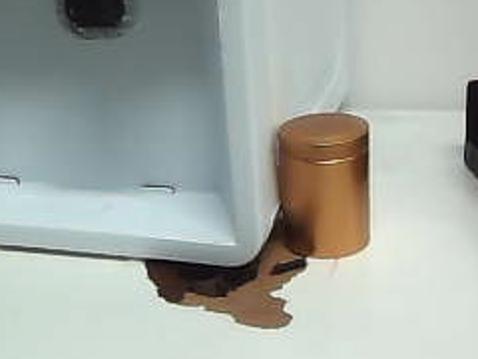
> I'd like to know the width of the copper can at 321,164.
44 millimeters.
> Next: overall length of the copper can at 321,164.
74 millimeters.
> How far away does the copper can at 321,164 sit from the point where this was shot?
452 millimeters.
